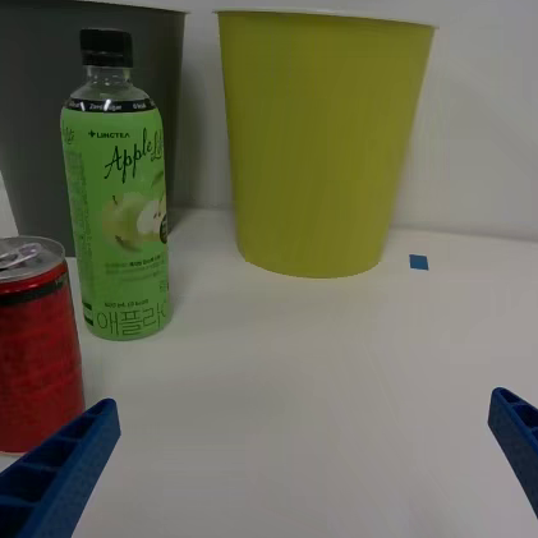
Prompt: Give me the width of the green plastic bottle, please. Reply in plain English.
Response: Maybe 2.3 in.

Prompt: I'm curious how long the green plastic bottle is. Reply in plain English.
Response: My estimate is 8.0 in.

